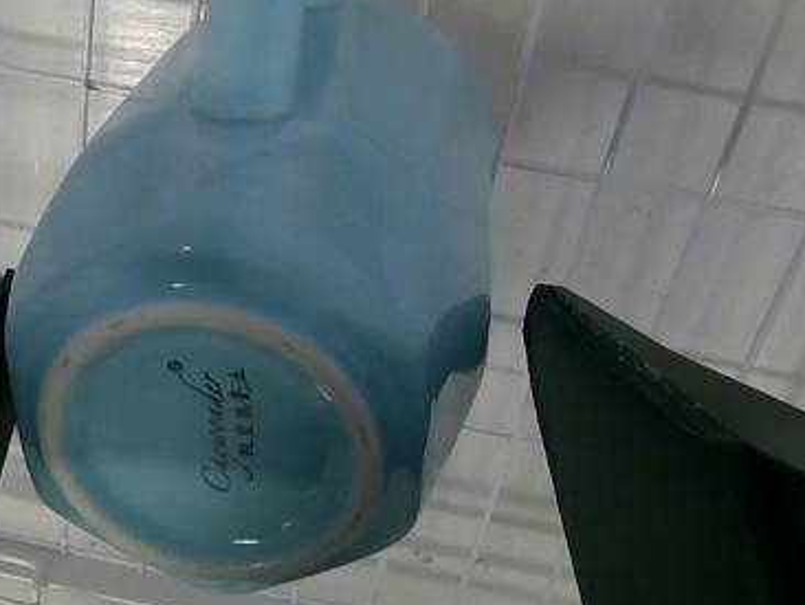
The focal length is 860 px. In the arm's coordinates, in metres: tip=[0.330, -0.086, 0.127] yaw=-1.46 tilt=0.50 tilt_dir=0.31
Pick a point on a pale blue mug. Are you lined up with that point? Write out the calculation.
Pale blue mug: pixel (245, 335)
Going straight down, the gripper lands at: (279, 299)
Gap right in the image: about 0.002 m
Gap up in the image: about 0.018 m (measured parallel to the ground, though from here the point appears below the landing spot)
Image right, in the arm's axes = (cos(yaw), sin(yaw)) = (cos(-1.46), sin(-1.46)) = (0.111, -0.994)
Image up, in the arm's axes = (-sin(yaw), cos(yaw)) = (0.994, 0.111)
Move = gap right * image right + gap up * image up = 0.002 * (0.111, -0.994) + 0.018 * (0.994, 0.111) = (0.018, 0.000) m
Target = tip + move = (0.330, -0.086) + (0.018, 0.000) = (0.348, -0.086) m
Length of the move = sqrt(0.018^2 + 0.000^2) = 0.018 m
Lined up (within 0.02 m)? 0.018 < 0.02, so yes
